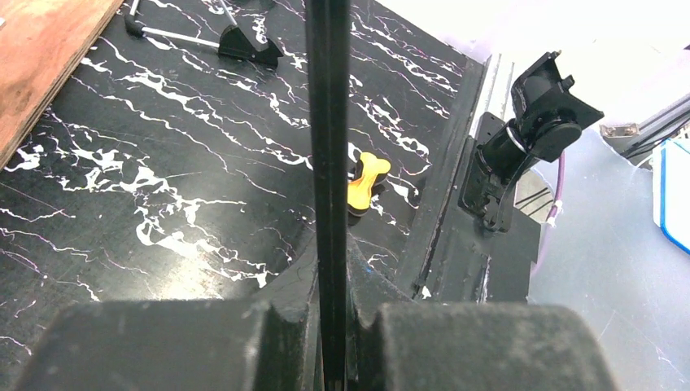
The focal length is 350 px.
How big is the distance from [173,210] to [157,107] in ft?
0.378

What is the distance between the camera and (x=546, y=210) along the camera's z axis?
47.1 centimetres

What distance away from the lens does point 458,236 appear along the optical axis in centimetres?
39.8

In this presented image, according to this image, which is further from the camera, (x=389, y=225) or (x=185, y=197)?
(x=389, y=225)

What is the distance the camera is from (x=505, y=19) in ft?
1.992

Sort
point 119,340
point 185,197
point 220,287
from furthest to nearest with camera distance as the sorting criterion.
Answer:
point 185,197 → point 220,287 → point 119,340

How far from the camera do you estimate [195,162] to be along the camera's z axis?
0.327 metres

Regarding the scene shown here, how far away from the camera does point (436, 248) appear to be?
14.92 inches

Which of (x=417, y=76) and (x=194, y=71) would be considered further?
(x=417, y=76)

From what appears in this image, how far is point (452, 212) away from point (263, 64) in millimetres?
287

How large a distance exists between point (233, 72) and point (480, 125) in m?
0.346

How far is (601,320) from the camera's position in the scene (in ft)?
1.332

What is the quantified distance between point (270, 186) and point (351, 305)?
0.277 m

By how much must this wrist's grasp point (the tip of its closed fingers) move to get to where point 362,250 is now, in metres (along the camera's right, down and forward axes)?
(0.026, 0.032, 0.194)

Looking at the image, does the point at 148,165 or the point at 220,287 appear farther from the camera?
the point at 148,165

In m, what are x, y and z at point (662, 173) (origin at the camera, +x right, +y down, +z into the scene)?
(0.593, -0.047, 0.635)

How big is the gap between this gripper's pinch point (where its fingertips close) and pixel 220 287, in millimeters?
168

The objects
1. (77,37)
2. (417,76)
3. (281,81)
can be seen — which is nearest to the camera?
(77,37)

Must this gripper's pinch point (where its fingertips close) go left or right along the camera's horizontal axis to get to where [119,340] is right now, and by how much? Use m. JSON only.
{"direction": "left", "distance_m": 0.017}

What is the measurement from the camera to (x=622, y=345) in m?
0.397

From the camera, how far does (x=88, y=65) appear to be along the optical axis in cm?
33.9

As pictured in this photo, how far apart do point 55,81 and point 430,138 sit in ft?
1.329

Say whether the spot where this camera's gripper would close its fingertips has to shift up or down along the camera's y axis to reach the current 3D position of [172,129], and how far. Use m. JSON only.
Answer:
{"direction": "up", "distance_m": 0.085}

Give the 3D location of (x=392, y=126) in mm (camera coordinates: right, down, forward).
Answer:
(69, -92, 450)

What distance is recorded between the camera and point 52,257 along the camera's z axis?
25.0cm

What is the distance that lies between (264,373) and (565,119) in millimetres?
413

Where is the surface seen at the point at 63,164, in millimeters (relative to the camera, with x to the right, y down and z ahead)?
(-225, -29, 284)
